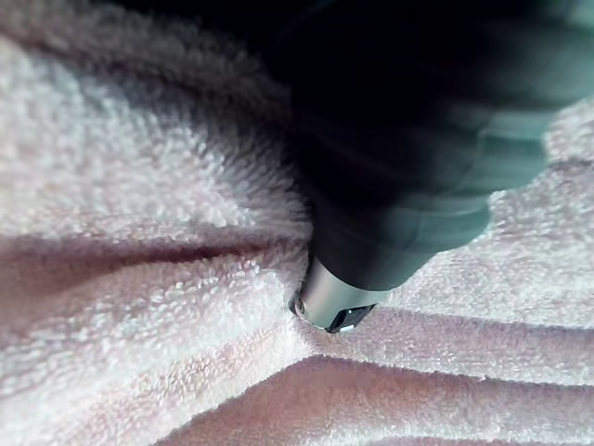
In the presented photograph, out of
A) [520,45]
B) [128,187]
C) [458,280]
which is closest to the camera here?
[520,45]

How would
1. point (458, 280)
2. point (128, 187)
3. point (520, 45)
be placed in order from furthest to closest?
point (458, 280) → point (128, 187) → point (520, 45)

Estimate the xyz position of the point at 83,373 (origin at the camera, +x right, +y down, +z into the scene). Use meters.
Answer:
(-0.058, 0.037, 0.073)

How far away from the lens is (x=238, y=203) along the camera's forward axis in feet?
0.24

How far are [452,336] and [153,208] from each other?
11.6 centimetres

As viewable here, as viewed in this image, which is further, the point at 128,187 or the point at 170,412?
the point at 170,412

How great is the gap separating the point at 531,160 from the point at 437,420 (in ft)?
0.39

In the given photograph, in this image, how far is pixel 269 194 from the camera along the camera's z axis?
7.5 centimetres

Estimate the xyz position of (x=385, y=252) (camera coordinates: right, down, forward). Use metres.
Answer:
(0.021, 0.005, 0.072)

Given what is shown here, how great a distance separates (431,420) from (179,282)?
0.409 feet

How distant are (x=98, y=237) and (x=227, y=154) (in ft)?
0.13

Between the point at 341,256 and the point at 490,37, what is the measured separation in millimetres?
51

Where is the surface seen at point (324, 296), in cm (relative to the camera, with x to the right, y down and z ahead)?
(0.6, 1.8, 7.6)

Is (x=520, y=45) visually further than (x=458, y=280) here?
No

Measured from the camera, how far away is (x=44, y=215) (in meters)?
0.06

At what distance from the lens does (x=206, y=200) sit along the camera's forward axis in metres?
0.07

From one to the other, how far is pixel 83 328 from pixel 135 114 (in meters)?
0.05

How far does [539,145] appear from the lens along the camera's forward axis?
61 mm

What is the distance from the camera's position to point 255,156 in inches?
2.83

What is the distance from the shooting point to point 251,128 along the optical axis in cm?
7.1

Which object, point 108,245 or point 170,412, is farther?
point 170,412

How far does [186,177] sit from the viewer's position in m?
0.07

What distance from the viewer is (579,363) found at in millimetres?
115
